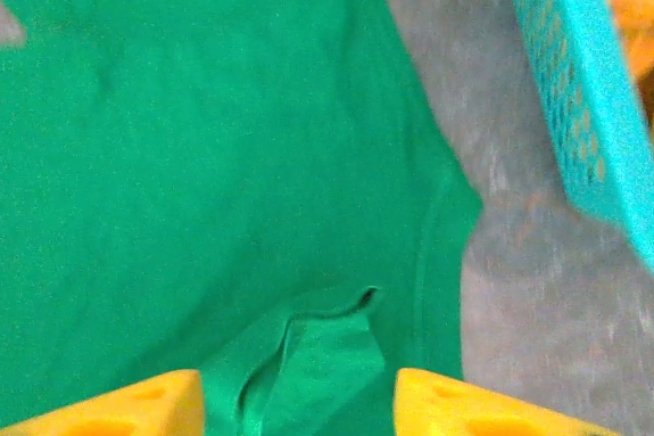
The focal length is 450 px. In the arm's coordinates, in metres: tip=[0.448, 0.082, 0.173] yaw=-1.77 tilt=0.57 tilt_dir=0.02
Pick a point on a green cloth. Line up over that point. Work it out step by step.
Green cloth: pixel (206, 175)
Where the gripper would land: (337, 317)
Gap right in the image: about -0.075 m
Gap up in the image: about 0.079 m
Image right, in the arm's axes = (cos(yaw), sin(yaw)) = (cos(-1.77), sin(-1.77)) = (-0.198, -0.980)
Image up, in the arm's axes = (-sin(yaw), cos(yaw)) = (0.980, -0.198)
Move = gap right * image right + gap up * image up = -0.075 * (-0.198, -0.980) + 0.079 * (0.980, -0.198) = (0.092, 0.058) m
Target = tip + move = (0.448, 0.082) + (0.092, 0.058) = (0.540, 0.140) m
Length of the move = sqrt(0.092^2 + 0.058^2) = 0.109 m
Lined up before moving (within 0.02 m)? 0.109 >= 0.02, so no
